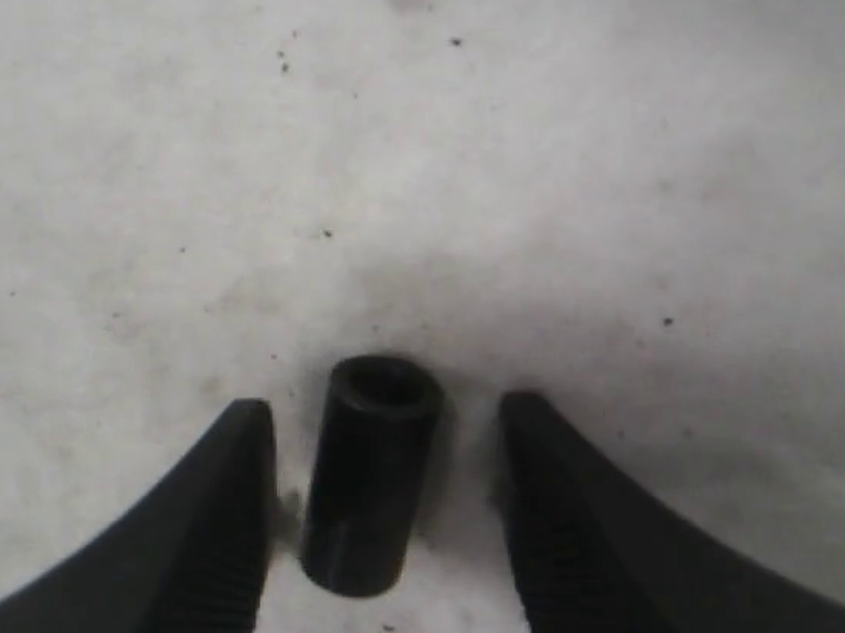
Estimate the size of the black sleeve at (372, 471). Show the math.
Physical size ~ 3.9 cm
Opposite edges: (347, 597), (395, 357)
Apparent size = sqrt((395 - 347)**2 + (597 - 357)**2) = 245 px
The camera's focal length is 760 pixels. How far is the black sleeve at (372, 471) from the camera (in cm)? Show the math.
Distance from the camera = focal length * physical size / apparent size = 760 * 3.9 / 245 = 12.1 cm
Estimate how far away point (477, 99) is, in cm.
11.1
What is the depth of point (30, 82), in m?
0.13
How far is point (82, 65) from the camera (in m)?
0.13
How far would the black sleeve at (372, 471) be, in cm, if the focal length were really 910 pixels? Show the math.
Distance from the camera = focal length * physical size / apparent size = 910 * 3.9 / 245 = 14.5 cm
